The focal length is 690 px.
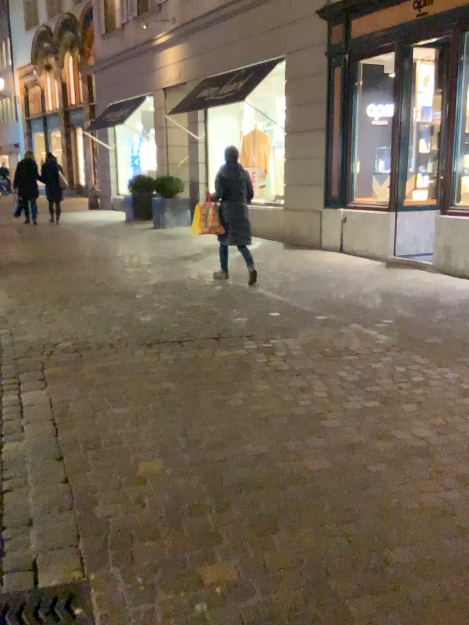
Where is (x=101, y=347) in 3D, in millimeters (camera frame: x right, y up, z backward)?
(-924, -247, -4810)

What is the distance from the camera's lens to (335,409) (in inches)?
145

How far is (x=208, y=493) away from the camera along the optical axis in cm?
276

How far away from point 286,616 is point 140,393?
2.07 m

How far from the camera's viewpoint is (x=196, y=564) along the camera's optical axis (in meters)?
2.28

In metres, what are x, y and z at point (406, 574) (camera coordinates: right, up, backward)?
(0.55, -0.84, -2.21)

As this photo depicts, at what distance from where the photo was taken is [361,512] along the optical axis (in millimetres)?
2601

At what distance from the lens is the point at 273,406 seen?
3.71 metres

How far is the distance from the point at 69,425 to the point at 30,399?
0.49 m

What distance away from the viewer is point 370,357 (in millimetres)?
4570

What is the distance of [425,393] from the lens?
3933 millimetres

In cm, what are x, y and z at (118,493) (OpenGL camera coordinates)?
(-47, -73, -277)

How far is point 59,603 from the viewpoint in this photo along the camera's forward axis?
2147 millimetres

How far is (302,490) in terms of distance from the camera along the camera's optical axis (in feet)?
9.12
